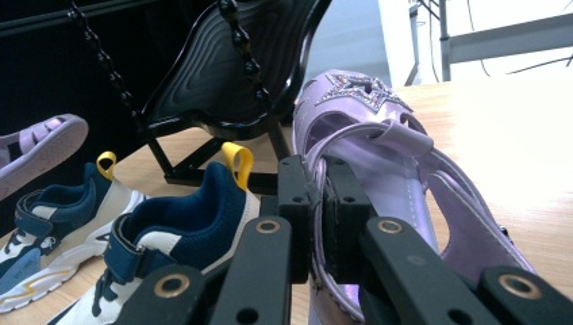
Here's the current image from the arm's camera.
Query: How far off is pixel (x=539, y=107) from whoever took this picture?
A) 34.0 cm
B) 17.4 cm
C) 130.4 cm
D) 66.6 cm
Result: A) 34.0 cm
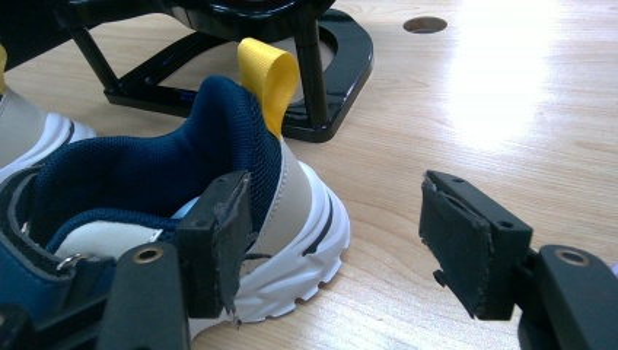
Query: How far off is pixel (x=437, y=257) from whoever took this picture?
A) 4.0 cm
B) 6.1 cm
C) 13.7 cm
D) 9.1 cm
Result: D) 9.1 cm
